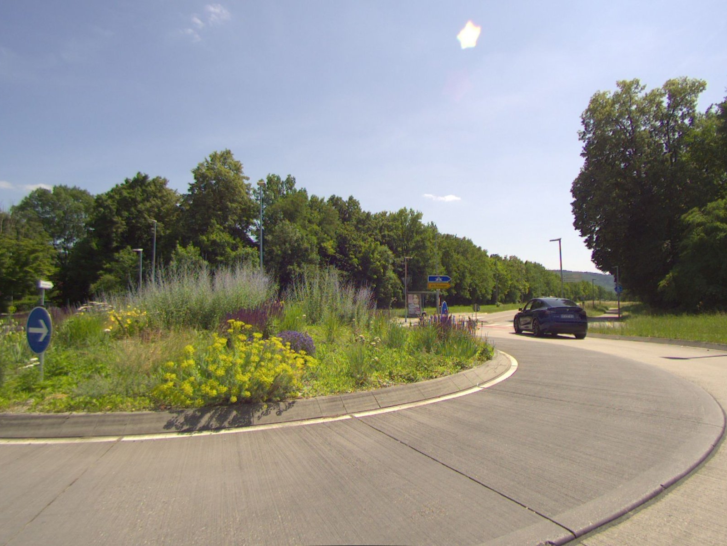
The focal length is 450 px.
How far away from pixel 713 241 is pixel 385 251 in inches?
1342

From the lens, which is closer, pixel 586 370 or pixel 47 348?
pixel 47 348

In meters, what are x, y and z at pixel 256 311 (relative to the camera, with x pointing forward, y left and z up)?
(8.28, 1.98, -0.68)

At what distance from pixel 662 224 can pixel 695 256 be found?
10003 millimetres

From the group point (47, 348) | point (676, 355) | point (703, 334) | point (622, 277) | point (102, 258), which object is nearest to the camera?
point (47, 348)

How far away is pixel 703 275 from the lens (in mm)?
34219

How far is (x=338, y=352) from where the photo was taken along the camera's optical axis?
25.4 ft

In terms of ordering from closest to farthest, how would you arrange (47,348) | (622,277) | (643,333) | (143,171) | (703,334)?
(47,348)
(703,334)
(643,333)
(622,277)
(143,171)

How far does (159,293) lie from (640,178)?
2017 inches

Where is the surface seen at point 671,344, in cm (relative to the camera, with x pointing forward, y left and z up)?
(1387, -954, -213)

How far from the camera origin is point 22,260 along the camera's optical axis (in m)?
48.6

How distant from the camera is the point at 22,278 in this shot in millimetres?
56168

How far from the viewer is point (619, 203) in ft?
132

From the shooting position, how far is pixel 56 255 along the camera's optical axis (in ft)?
211

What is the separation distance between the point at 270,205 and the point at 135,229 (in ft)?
55.5

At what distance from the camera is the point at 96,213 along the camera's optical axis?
2051 inches

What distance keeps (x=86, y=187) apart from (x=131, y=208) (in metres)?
16.0

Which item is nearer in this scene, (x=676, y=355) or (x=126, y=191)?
(x=676, y=355)

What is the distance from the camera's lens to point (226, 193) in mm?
50168

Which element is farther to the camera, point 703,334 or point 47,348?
point 703,334

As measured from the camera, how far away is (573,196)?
46.9 m

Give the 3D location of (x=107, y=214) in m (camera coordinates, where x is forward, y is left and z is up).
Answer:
(51.81, 29.71, 6.51)

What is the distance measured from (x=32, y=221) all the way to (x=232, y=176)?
2664 centimetres
